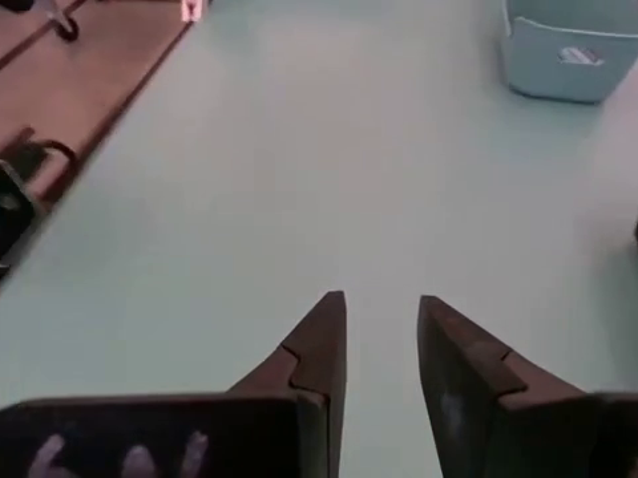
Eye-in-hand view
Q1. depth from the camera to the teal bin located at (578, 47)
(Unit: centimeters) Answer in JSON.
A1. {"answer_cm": 31}

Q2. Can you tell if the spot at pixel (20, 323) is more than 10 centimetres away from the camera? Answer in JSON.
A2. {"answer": true}

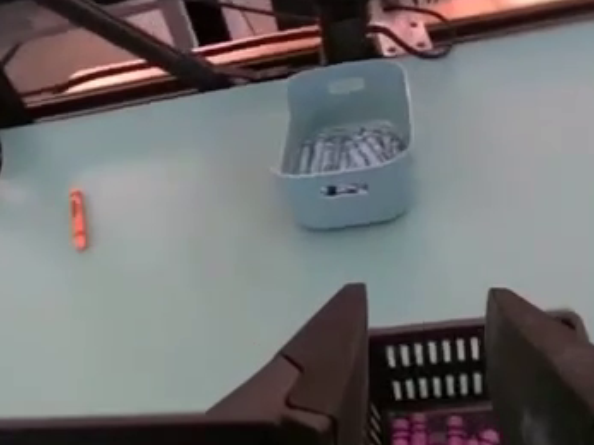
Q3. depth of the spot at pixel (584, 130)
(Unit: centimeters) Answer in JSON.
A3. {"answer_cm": 43}

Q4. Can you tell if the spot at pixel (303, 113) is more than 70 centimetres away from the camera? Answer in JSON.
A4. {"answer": false}

